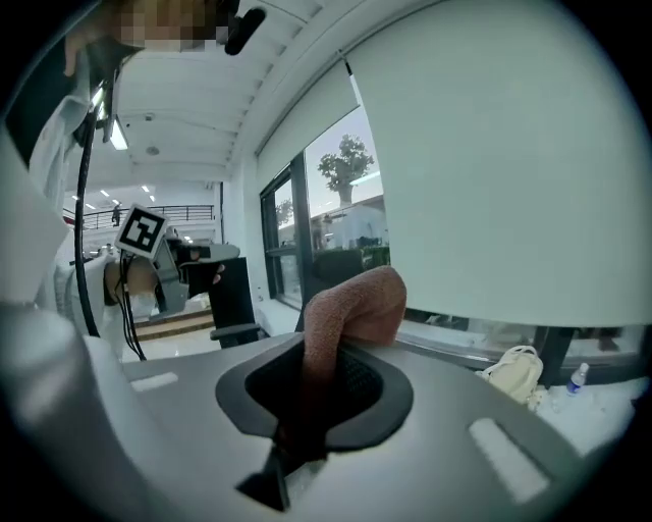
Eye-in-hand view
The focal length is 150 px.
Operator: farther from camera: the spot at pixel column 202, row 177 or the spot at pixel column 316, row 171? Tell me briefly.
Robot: Probably the spot at pixel column 202, row 177.
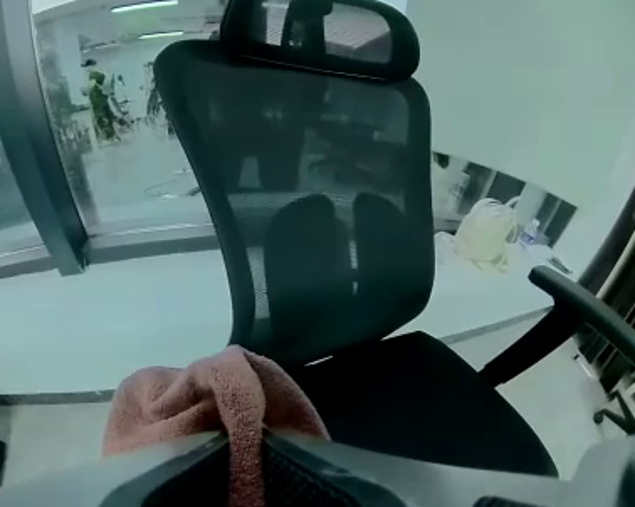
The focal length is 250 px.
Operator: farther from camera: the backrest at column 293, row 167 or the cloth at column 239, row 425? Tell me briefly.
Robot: Probably the backrest.
